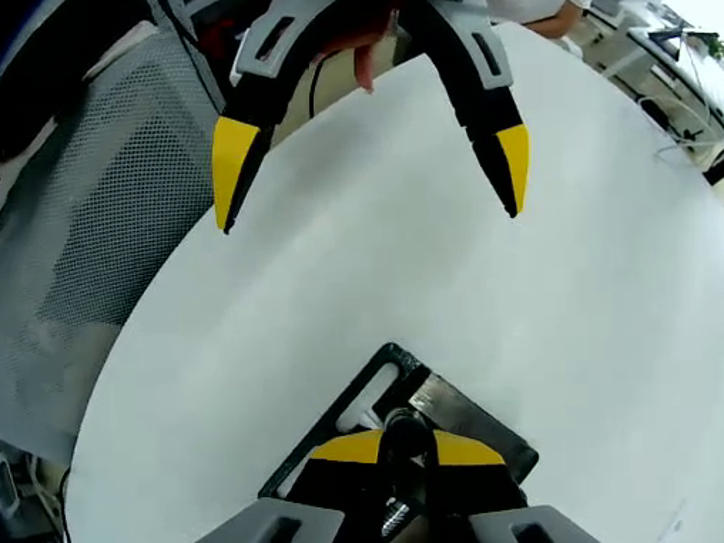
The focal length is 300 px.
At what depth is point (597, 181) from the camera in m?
0.23

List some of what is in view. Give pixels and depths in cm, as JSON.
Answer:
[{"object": "dark rubber stopper", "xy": [405, 429], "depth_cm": 11.1}]

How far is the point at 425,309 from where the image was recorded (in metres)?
0.20

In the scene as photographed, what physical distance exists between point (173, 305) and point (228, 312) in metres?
0.06

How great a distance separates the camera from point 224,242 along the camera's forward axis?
22.2 centimetres

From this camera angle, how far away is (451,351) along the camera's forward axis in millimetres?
188

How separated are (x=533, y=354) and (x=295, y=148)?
25.2 cm

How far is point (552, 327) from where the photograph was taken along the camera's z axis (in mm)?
187

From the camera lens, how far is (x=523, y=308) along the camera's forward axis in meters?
0.19

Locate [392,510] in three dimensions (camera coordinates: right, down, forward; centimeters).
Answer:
(1.3, 13.1, 12.7)

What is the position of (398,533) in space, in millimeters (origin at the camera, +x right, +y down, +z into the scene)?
(16, 154, 128)

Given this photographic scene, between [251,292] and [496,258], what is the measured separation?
18.0 cm

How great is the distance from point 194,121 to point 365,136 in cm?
15.2

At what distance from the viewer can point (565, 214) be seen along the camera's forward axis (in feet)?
0.70

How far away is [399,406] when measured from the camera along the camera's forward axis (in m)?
0.14

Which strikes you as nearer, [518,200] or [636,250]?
[518,200]

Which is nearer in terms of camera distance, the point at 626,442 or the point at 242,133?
the point at 242,133

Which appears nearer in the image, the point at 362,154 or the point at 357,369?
the point at 357,369
